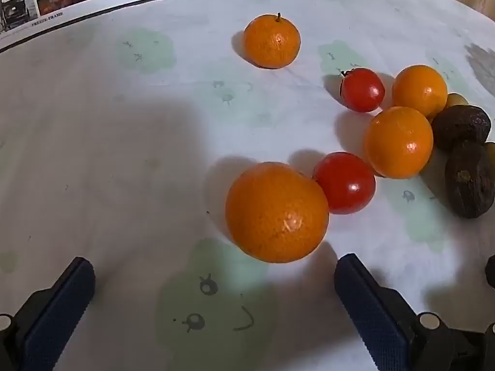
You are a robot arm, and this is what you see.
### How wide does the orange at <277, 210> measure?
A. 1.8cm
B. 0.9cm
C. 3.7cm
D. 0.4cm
C

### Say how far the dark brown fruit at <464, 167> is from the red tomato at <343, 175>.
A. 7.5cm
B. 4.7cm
A

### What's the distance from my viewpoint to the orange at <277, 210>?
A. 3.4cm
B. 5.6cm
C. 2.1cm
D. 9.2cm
D

